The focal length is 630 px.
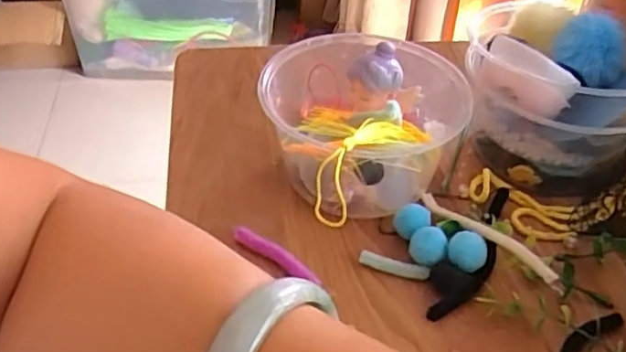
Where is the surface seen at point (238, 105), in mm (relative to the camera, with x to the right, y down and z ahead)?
(-48, -47, 418)

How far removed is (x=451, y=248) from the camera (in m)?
0.318

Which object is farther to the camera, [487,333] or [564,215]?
[564,215]

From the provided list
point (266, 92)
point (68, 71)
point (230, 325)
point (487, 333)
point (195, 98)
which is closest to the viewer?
point (230, 325)

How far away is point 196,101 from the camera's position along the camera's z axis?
0.420 meters

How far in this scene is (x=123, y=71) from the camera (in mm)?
1610

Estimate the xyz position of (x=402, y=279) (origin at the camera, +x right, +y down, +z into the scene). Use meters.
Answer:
(0.046, 0.051, 0.321)

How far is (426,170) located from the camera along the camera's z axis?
1.163ft

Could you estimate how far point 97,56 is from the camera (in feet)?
5.229

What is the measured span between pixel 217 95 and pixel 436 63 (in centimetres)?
14.9

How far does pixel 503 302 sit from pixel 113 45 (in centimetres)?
144.1

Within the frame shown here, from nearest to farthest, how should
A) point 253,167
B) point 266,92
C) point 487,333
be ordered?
point 487,333, point 266,92, point 253,167

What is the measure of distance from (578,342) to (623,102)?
0.124m

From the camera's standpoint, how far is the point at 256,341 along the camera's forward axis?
0.217m

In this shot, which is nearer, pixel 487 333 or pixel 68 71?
pixel 487 333

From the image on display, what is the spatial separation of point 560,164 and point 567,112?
3.1 centimetres

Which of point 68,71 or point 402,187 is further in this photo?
point 68,71

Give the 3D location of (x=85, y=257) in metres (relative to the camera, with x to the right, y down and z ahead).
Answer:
(-0.086, 0.030, 0.251)

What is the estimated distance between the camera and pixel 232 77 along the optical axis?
442 mm

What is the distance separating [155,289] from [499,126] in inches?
8.90

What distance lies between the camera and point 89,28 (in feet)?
5.047

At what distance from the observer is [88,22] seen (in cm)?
151.7

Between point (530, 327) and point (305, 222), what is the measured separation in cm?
12.7
